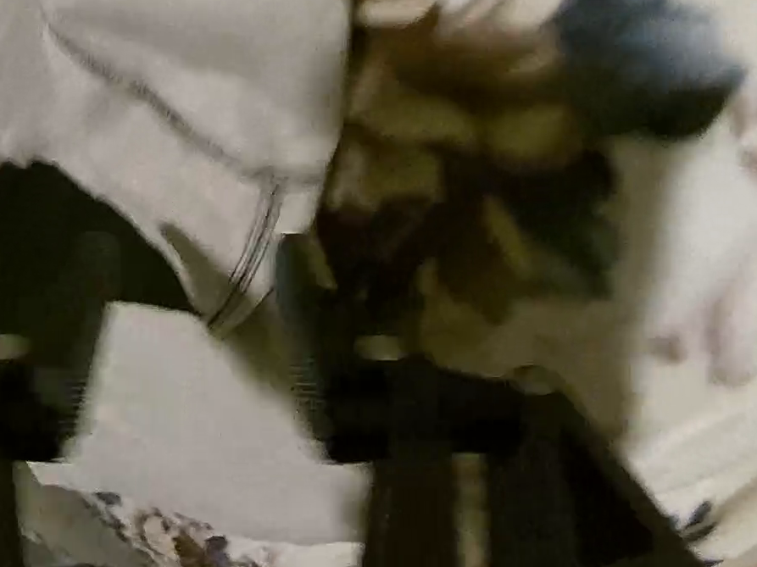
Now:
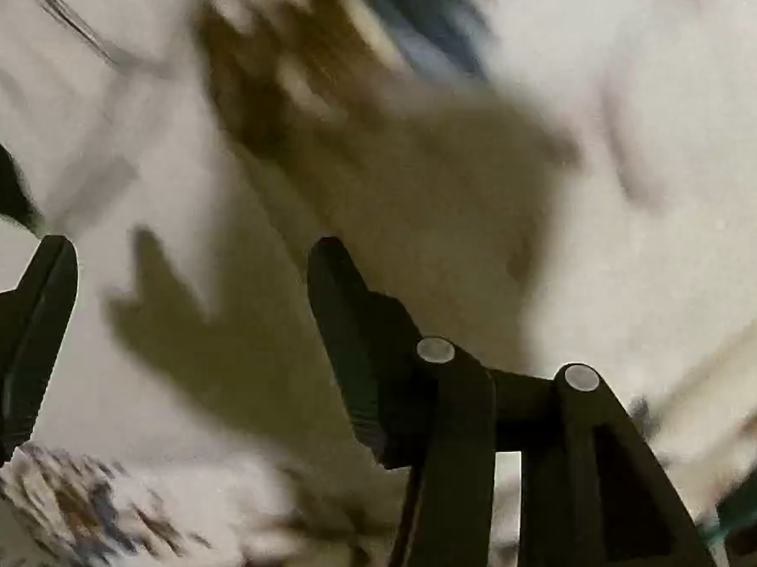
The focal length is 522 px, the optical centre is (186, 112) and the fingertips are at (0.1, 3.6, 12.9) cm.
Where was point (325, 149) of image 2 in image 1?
[448, 333]
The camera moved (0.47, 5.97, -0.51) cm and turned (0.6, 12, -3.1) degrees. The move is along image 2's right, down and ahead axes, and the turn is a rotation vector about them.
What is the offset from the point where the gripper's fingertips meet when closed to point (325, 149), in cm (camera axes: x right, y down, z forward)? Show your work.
In image 1: (448, 333)
Lens distortion: too large to triangulate
Estimated depth ≈ 14.5 cm
Right of the camera ≈ 4.0 cm
Down from the camera ≈ 1.1 cm
Offset = (right, down, depth) - fingertips = (4.0, 1.1, 14.5) - (0.1, 3.6, 12.9) = (3.9, -2.5, 1.6) cm
Between the fingers? no
